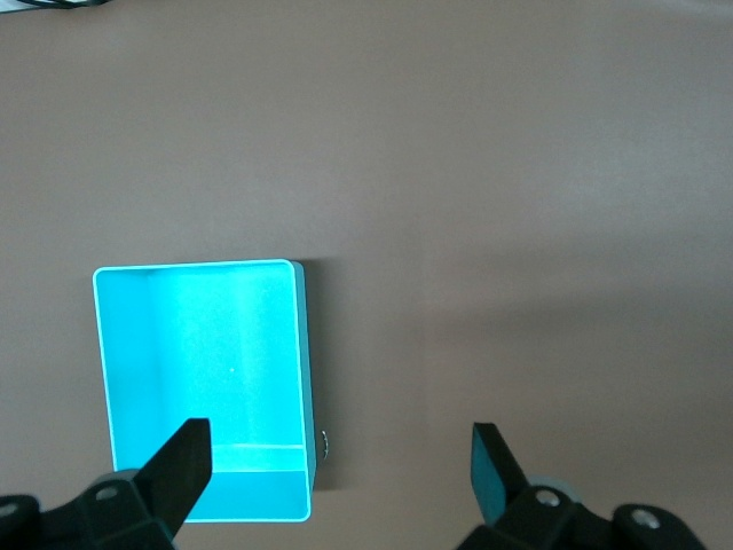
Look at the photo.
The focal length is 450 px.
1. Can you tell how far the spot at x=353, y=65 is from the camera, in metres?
Depth: 0.581 m.
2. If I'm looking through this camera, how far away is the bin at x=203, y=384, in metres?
Depth: 0.631 m.
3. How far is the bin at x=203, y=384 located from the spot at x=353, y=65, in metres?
Close to 0.484 m.
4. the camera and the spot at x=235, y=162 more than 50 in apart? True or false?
False
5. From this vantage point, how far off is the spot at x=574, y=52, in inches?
Estimated at 22.4 in.
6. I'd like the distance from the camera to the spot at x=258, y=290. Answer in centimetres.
Roughly 61.5 cm.
